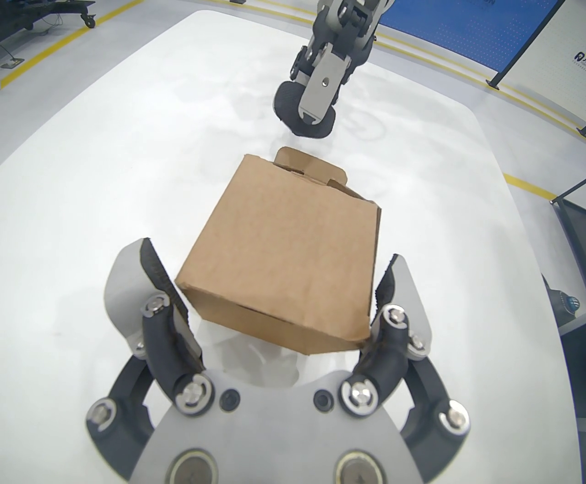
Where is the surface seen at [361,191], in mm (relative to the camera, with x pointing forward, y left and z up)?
(247, -92, 61)

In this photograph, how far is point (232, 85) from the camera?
0.292 metres

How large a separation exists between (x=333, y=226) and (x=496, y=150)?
227.0 cm

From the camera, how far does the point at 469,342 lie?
0.615 ft

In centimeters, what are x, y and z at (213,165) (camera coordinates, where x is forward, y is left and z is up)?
(22.0, 6.8, 8.1)

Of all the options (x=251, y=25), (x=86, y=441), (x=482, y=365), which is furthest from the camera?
(x=251, y=25)

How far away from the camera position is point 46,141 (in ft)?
0.638

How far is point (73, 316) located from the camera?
13.6 centimetres

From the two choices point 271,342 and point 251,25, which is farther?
point 251,25

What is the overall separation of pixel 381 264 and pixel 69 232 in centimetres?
26.4

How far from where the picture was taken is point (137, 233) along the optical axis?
0.563 ft

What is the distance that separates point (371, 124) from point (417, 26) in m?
3.100

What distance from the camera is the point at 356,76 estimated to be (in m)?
0.381

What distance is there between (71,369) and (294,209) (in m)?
0.163

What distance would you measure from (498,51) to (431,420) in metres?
3.782

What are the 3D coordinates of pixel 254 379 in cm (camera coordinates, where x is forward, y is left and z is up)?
(14.2, 1.7, -8.8)

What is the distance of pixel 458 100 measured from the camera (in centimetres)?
184.0

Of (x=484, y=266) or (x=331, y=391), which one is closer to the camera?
(x=331, y=391)

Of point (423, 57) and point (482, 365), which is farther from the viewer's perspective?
point (423, 57)

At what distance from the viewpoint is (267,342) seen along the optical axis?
0.506 feet

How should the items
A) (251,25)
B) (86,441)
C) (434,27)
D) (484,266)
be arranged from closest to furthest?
(86,441) < (484,266) < (251,25) < (434,27)

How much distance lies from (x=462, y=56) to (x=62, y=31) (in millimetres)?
3854

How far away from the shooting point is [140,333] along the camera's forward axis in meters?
0.080
